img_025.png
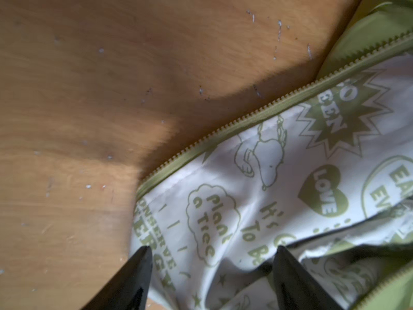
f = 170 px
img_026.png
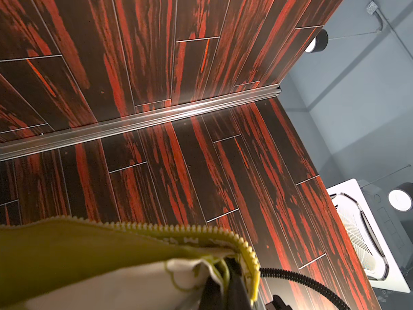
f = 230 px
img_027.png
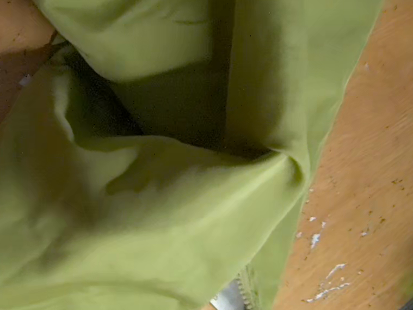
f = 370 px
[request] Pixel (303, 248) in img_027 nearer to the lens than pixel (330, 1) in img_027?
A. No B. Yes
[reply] A
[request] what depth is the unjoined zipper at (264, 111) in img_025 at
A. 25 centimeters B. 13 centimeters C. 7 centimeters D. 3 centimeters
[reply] B
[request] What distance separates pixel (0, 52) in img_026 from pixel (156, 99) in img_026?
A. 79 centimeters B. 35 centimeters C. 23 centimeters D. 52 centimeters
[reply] B
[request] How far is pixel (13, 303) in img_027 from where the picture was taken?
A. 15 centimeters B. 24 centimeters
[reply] A
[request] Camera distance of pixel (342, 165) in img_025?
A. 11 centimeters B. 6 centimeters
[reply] A
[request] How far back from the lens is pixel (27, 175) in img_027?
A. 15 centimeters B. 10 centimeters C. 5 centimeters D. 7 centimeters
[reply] A
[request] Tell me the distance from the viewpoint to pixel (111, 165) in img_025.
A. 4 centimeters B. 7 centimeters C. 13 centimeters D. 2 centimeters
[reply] C
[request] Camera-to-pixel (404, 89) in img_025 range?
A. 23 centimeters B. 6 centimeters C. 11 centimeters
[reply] C
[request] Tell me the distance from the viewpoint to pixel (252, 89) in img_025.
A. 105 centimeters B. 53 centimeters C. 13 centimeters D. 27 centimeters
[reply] C
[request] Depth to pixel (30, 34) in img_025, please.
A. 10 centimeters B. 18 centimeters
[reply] A
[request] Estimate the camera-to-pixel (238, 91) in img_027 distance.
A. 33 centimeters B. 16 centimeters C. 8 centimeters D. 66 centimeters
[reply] B
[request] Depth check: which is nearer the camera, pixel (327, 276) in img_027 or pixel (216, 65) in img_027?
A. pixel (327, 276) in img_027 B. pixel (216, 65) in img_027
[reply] B
